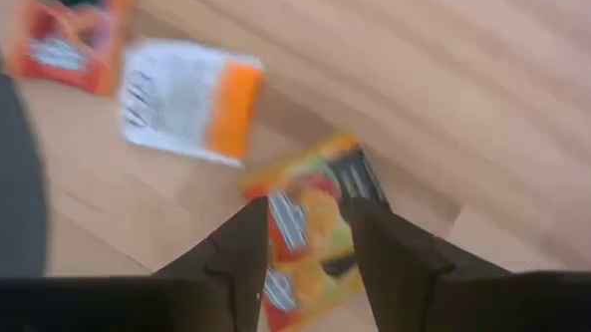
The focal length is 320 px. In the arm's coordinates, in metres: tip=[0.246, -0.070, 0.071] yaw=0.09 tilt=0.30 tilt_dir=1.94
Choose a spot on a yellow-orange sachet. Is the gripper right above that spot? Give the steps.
Yellow-orange sachet: pixel (314, 222)
Spot straight below the gripper: (311, 178)
Gap right in the picture ≈ 0.002 m
Gap up in the picture ≈ -0.025 m
Picture right, in the arm's axes = (cos(yaw), sin(yaw)) = (cos(0.09), sin(0.09)) = (0.996, 0.090)
Picture up, in the arm's axes = (-sin(yaw), cos(yaw)) = (-0.090, 0.996)
Move = gap right × picture right + gap up × picture up = 0.002 × (0.996, 0.090) + (-0.025) × (-0.090, 0.996) = (0.004, -0.025) m
Target = tip + move = (0.246, -0.070) + (0.004, -0.025) = (0.250, -0.095) m
Distance to move = √(0.004² + (-0.025)²) = 0.025 m
Lined up (within 0.02 m)? 0.025 ≥ 0.02, so no
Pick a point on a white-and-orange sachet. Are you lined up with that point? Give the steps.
White-and-orange sachet: pixel (190, 100)
Spot straight below the gripper: (311, 178)
Gap right in the picture ≈ -0.071 m
Gap up in the picture ≈ 0.046 m
Picture right, in the arm's axes = (cos(yaw), sin(yaw)) = (cos(0.09), sin(0.09)) = (0.996, 0.090)
Picture up, in the arm's axes = (-sin(yaw), cos(yaw)) = (-0.090, 0.996)
Move = gap right × picture right + gap up × picture up = -0.071 × (0.996, 0.090) + 0.046 × (-0.090, 0.996) = (-0.075, 0.039) m
Target = tip + move = (0.246, -0.070) + (-0.075, 0.039) = (0.171, -0.031) m
Distance to move = √((-0.075)² + 0.039²) = 0.085 m
Lined up (within 0.02 m)? 0.085 ≥ 0.02, so no
